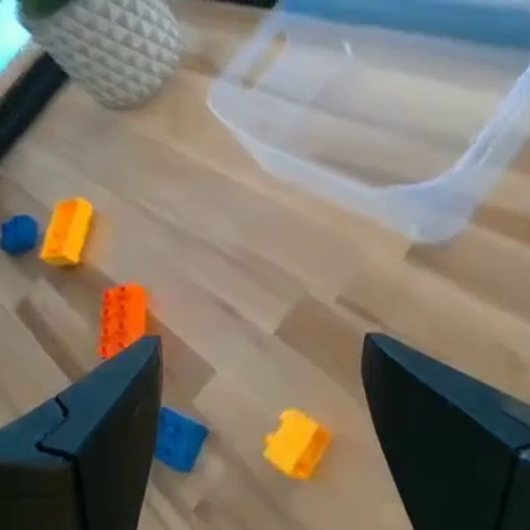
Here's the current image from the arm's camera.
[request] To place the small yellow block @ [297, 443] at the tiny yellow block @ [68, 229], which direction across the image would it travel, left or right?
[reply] Left
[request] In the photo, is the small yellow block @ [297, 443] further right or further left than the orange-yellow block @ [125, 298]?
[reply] Right
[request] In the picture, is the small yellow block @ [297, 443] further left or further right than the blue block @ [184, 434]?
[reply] Right
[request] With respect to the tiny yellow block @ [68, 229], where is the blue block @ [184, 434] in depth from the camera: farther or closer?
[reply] Closer
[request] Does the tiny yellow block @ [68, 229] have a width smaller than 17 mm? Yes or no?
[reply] No
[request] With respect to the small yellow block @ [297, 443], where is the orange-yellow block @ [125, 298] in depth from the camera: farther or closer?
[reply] Farther
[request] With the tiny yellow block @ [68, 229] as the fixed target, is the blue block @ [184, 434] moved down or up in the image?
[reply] Up
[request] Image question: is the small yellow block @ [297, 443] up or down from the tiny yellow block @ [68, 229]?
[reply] Down
